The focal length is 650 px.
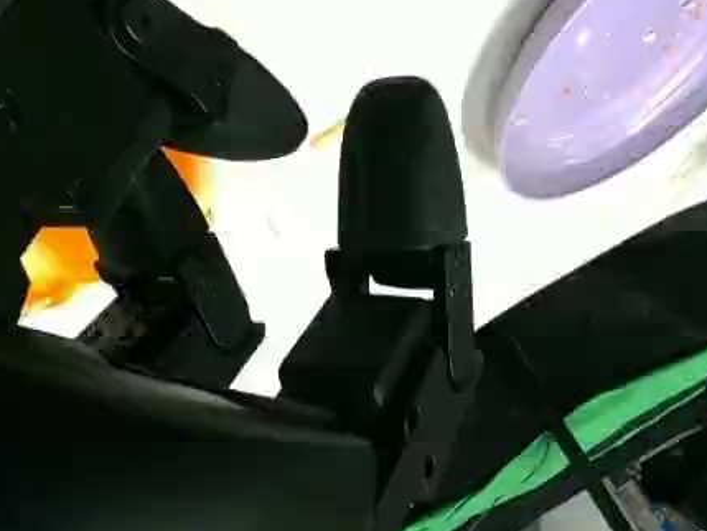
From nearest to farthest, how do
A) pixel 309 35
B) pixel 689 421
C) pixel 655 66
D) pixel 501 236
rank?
pixel 309 35, pixel 655 66, pixel 501 236, pixel 689 421

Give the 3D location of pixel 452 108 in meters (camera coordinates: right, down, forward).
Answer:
(0.049, -0.077, 0.319)

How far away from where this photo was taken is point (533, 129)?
35.4cm

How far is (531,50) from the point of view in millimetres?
286

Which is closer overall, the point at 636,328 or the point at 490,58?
the point at 490,58

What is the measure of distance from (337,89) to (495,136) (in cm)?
9.5

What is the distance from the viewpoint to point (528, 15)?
29.1cm

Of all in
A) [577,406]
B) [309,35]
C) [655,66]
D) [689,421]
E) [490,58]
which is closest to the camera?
[309,35]

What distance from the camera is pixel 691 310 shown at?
2.811 feet

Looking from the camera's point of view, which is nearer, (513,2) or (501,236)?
(513,2)

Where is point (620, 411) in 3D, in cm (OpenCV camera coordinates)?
(37.7, 20.7, 88.5)

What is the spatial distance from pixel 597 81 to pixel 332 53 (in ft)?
0.57

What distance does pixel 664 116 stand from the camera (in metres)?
0.40

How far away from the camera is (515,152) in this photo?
352mm

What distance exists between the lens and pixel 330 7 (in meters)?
0.24

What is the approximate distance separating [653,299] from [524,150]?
0.61m

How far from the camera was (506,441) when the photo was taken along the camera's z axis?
2.661 feet

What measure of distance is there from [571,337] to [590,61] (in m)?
0.58

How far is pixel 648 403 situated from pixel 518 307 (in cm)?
26.2

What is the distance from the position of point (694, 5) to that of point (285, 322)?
0.29 metres

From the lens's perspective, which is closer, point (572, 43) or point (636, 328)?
point (572, 43)

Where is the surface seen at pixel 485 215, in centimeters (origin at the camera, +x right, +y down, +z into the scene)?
(8.6, -3.3, 42.0)

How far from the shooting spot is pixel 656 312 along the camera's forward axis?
86.1 cm
